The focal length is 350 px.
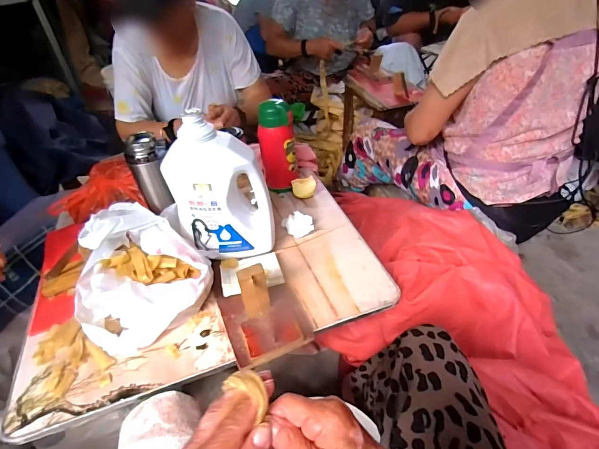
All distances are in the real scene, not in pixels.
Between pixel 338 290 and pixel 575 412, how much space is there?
0.419 m

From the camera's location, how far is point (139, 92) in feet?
3.392

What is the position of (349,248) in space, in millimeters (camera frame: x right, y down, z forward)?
(95, 46, 664)

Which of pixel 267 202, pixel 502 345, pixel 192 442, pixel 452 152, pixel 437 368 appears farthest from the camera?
pixel 452 152

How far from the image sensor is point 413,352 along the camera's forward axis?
0.515m

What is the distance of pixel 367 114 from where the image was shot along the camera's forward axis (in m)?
1.626

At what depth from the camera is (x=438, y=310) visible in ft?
2.530

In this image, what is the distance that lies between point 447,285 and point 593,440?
13.06 inches

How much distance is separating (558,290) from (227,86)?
1257 millimetres

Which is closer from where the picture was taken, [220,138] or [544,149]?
[220,138]

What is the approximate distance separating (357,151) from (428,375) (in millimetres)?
838

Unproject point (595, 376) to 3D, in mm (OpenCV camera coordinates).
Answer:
(810, 416, 962)

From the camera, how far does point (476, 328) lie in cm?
73.2

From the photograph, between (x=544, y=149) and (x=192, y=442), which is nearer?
(x=192, y=442)

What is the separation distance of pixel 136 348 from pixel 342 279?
1.120 ft

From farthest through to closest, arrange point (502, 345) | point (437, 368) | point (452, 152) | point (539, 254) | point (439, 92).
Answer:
point (539, 254) > point (452, 152) > point (439, 92) > point (502, 345) > point (437, 368)

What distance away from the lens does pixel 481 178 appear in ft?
2.837

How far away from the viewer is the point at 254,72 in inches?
45.01

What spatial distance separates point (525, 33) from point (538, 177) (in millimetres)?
338

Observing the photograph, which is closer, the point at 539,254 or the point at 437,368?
the point at 437,368

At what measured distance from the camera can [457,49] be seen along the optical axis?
29.76 inches

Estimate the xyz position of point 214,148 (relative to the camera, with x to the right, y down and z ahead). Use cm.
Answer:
(-12.5, -11.2, 51.5)

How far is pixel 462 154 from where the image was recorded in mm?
883
